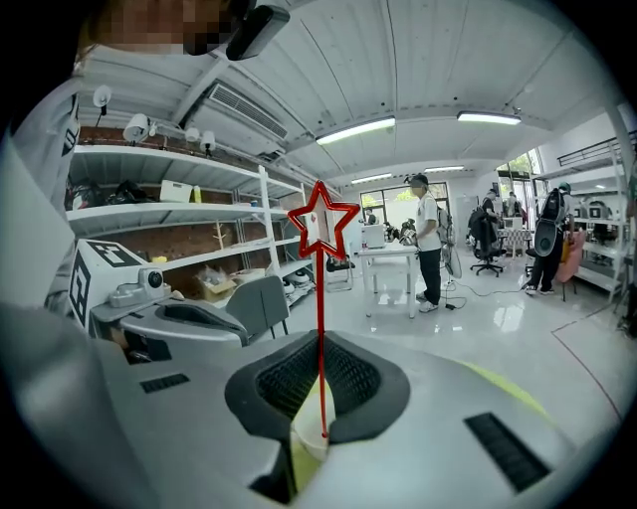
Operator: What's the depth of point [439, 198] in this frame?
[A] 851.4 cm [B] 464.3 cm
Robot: B
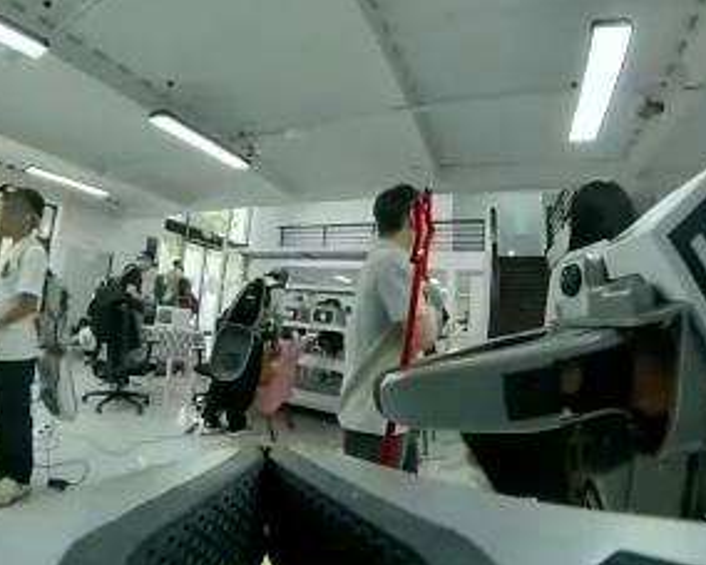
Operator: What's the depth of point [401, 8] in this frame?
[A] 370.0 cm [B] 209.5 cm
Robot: B
